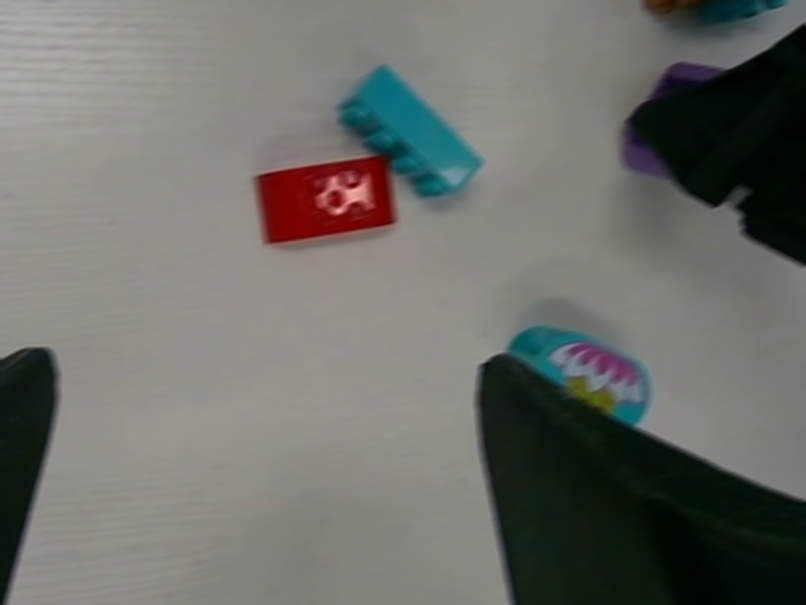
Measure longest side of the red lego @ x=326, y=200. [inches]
2.3

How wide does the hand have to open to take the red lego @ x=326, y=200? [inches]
1.2

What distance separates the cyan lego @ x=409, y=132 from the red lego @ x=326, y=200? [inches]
1.8

